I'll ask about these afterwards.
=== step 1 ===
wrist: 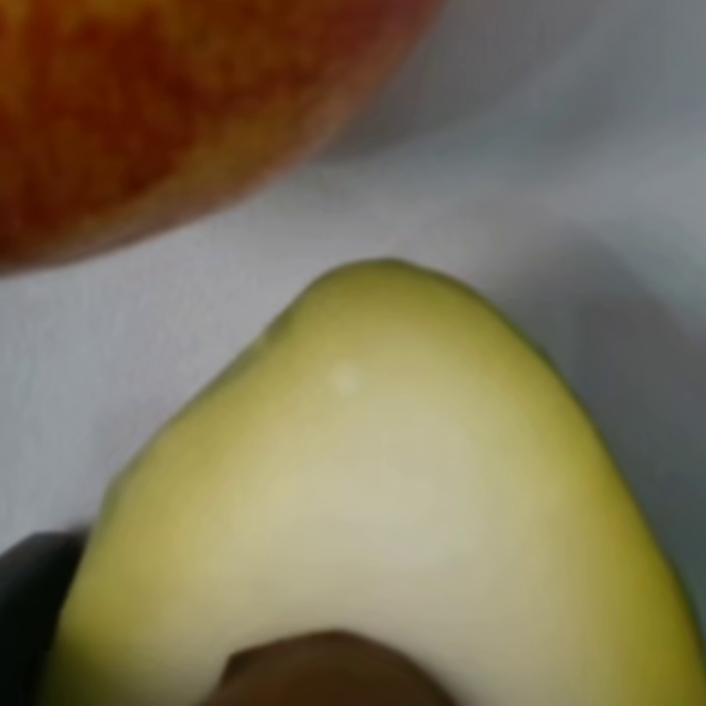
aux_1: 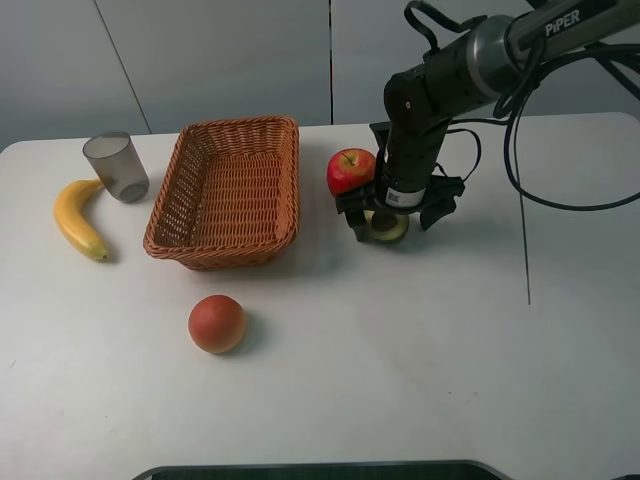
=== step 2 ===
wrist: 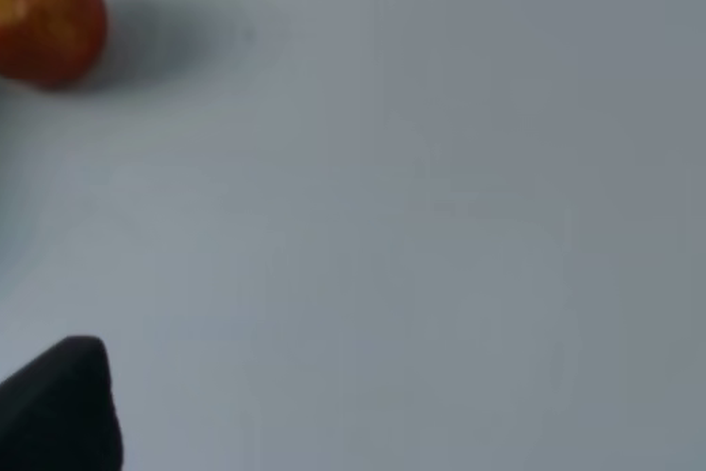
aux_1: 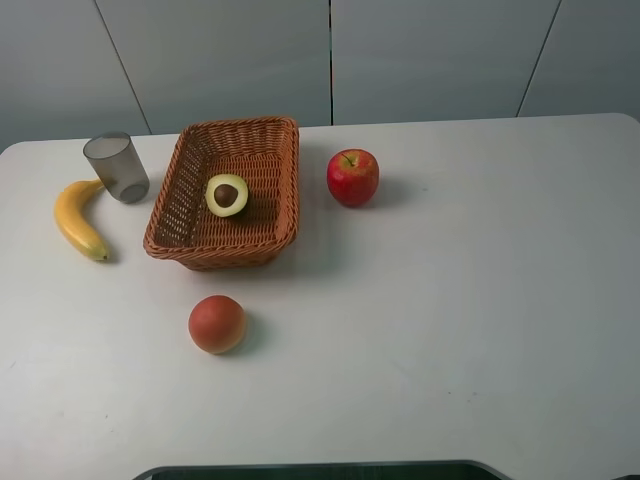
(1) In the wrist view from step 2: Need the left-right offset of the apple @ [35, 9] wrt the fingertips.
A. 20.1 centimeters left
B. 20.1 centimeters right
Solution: A
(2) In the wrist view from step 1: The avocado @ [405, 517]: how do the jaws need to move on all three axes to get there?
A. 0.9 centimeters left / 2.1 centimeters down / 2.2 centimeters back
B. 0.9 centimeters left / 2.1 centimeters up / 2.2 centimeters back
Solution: B
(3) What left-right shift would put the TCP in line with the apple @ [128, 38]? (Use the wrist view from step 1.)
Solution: 2.0 centimeters left
